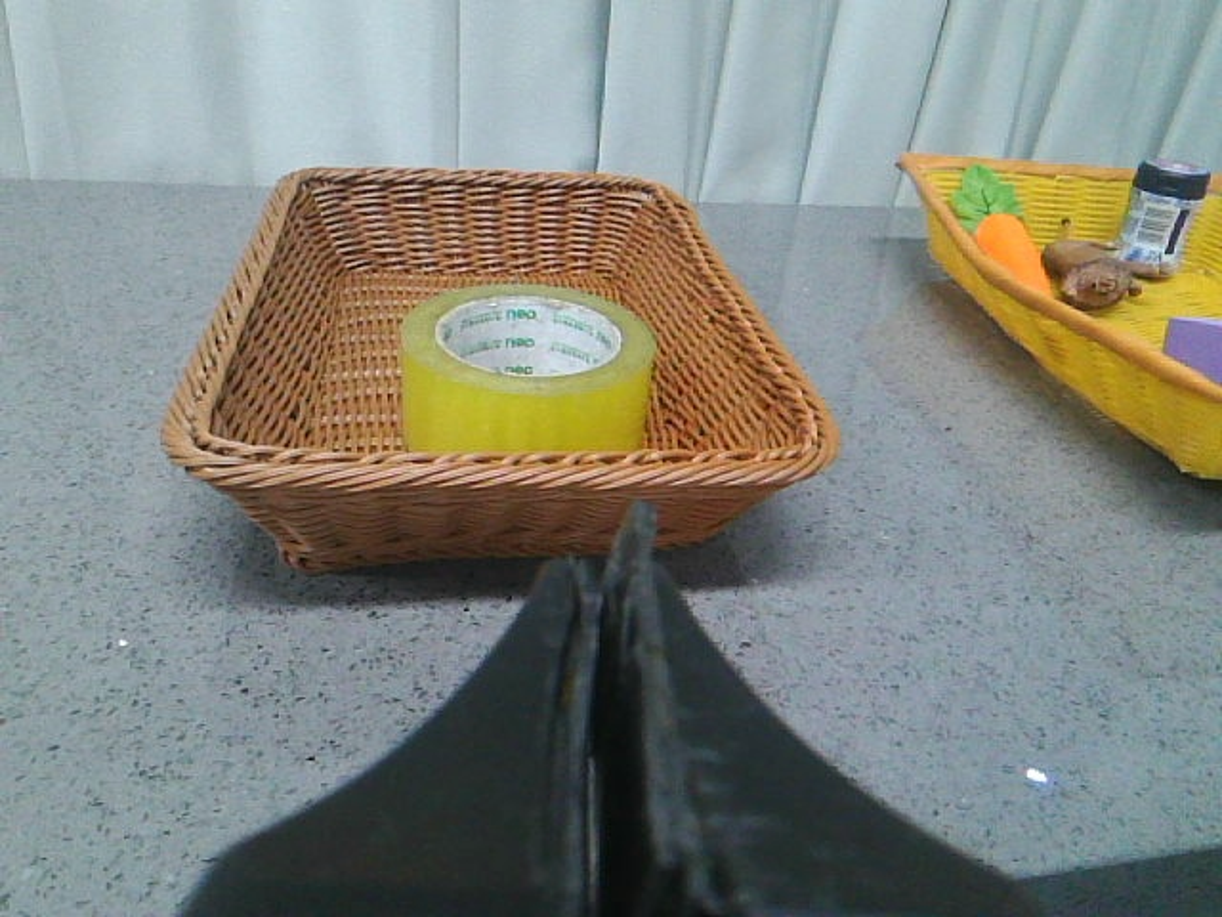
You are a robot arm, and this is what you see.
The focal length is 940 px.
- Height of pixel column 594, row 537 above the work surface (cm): 2
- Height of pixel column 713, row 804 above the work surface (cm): 19
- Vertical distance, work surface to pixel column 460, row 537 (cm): 2
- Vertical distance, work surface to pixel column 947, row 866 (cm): 19
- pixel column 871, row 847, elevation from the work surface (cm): 19
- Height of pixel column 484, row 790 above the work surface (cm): 19
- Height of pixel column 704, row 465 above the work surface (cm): 7
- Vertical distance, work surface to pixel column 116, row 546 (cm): 0
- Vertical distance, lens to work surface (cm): 24
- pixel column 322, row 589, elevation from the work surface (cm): 0
